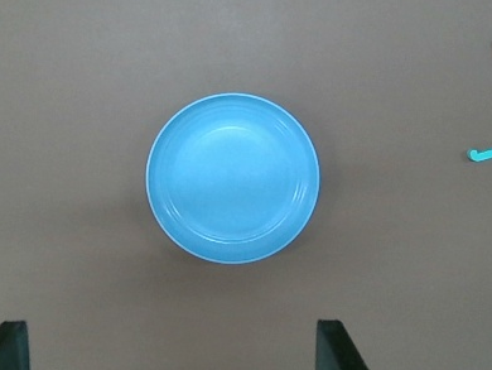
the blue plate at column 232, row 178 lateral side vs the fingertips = right
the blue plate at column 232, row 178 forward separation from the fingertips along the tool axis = 0.41 m
